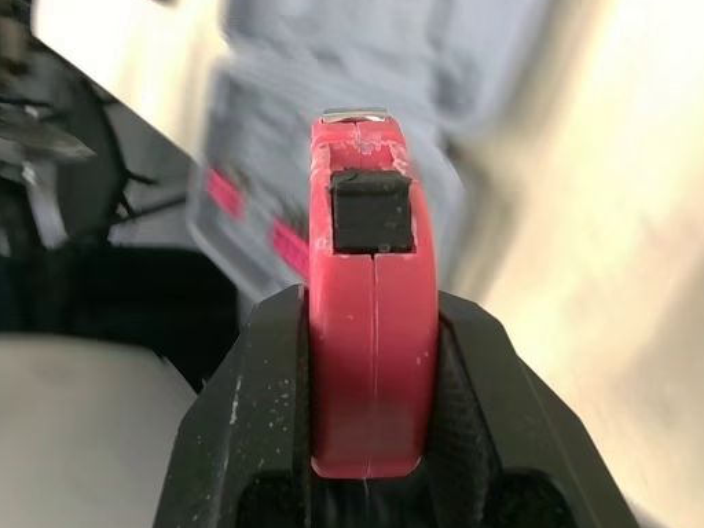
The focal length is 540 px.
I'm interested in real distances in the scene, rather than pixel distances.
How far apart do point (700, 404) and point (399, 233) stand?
0.138 m

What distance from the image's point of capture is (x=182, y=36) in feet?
1.240

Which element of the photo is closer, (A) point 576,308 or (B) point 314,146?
(B) point 314,146

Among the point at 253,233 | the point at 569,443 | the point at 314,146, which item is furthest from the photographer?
the point at 253,233

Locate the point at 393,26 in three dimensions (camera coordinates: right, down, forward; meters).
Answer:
(0.017, -0.098, 0.221)

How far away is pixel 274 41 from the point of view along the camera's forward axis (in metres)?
0.284

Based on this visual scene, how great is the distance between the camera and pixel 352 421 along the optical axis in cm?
7.6

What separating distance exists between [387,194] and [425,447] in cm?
3.8

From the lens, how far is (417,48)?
213mm

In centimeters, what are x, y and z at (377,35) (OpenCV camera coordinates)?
(1.1, -9.8, 22.8)

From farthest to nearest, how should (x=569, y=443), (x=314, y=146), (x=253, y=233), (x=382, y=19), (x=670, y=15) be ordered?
(x=253, y=233), (x=382, y=19), (x=670, y=15), (x=314, y=146), (x=569, y=443)

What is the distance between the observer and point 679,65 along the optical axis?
0.160m

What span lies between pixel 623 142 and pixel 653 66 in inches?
0.91

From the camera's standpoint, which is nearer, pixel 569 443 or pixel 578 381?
pixel 569 443

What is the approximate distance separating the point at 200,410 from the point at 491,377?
0.117ft

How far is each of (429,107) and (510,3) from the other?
0.044 metres

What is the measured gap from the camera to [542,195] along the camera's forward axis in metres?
0.193

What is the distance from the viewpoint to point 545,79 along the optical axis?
0.610 feet

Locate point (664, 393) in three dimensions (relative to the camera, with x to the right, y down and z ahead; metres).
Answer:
(0.096, 0.040, 0.169)

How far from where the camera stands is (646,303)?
17.1 cm

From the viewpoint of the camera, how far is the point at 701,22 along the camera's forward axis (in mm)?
155

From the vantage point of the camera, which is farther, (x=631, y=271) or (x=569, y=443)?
(x=631, y=271)

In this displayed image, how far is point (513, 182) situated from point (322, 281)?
0.475 feet
